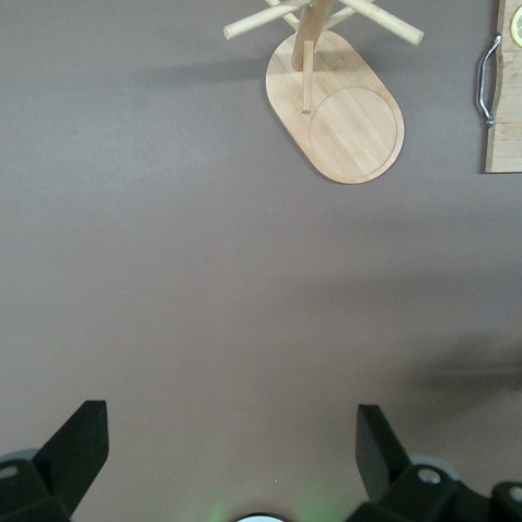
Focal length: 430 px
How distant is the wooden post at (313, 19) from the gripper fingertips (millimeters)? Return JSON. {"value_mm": 361}
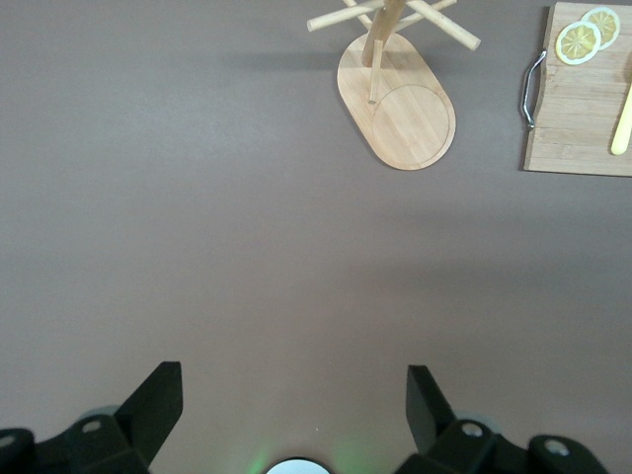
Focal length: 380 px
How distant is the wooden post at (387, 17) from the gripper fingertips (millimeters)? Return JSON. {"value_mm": 365}
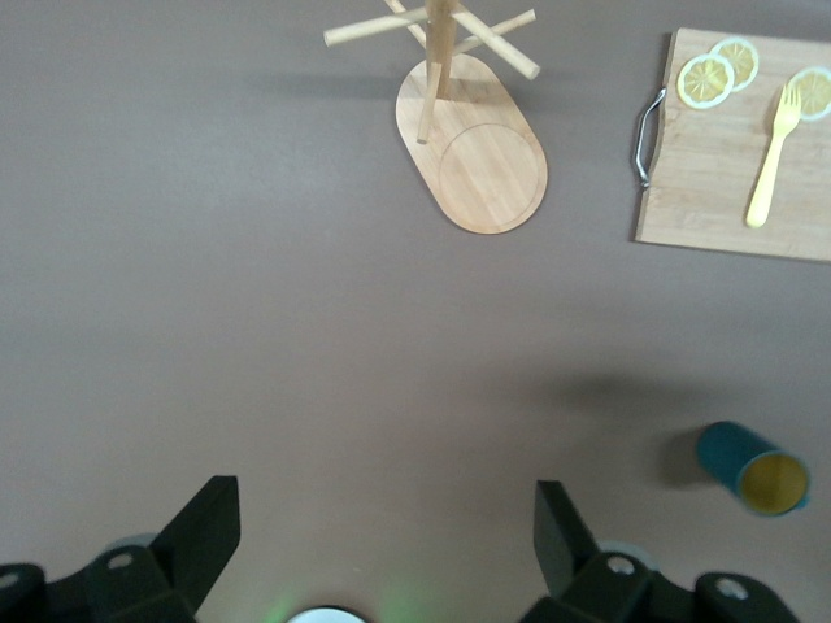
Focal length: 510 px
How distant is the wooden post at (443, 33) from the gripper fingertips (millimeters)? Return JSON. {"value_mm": 361}
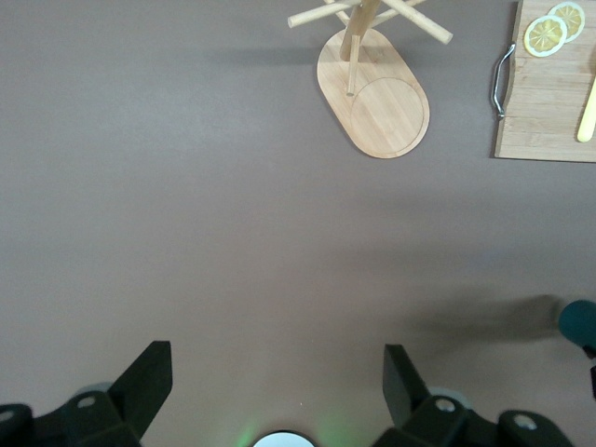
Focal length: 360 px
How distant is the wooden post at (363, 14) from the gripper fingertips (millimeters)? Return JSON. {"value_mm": 366}
